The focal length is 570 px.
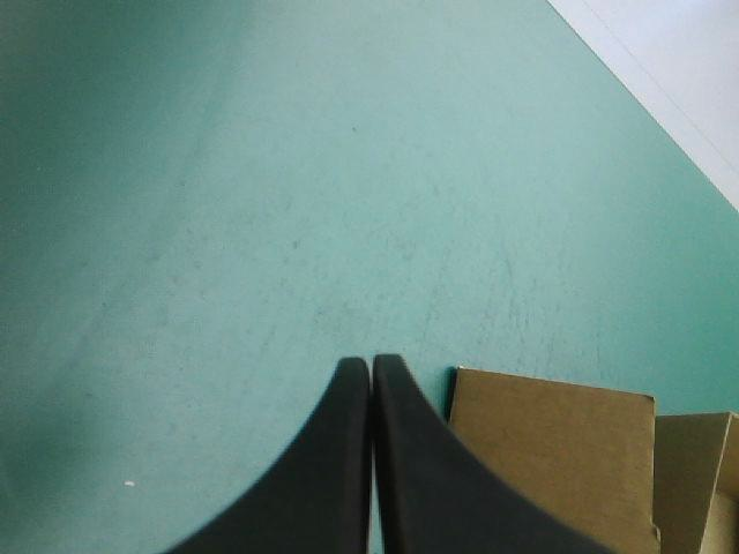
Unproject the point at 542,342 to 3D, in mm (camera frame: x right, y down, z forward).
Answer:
(124, 65, 400)

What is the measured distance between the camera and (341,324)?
0.994 ft

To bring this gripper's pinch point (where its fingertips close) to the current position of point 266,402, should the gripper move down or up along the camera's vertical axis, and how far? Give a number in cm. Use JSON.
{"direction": "down", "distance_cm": 4.0}

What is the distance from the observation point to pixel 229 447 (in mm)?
252

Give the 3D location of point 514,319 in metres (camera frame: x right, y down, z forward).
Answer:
(0.102, 0.048, 0.389)

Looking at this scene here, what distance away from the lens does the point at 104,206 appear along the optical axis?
0.806ft

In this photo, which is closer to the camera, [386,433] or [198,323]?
[386,433]

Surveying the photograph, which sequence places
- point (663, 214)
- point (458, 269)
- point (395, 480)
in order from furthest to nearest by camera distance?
point (663, 214)
point (458, 269)
point (395, 480)

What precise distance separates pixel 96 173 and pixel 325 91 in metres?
0.141

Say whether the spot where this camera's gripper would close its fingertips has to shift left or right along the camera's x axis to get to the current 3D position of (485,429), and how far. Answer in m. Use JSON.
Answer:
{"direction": "right", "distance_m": 0.063}

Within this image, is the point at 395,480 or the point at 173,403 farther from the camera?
the point at 173,403

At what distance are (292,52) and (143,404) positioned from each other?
20.5 cm

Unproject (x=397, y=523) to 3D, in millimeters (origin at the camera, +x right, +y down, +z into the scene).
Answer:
(4, 31, 64)

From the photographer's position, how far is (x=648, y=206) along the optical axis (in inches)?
21.41

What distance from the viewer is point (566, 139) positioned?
48.4 cm

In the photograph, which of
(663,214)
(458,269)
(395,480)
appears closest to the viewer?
(395,480)

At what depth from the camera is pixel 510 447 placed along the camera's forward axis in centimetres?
29.2

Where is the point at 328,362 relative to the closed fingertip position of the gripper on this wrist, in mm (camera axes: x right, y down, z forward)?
(-20, 27, 172)

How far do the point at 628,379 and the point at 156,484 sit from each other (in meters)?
0.365

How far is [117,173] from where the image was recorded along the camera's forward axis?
25.2 cm

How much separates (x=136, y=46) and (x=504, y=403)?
25.7cm

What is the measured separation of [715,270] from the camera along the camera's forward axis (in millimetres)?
594

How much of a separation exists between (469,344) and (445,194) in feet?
0.324

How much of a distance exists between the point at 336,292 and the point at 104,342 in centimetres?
11.7

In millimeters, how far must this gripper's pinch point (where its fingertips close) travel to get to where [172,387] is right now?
152

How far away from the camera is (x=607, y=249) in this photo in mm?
482

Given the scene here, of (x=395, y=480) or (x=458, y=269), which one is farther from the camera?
(x=458, y=269)
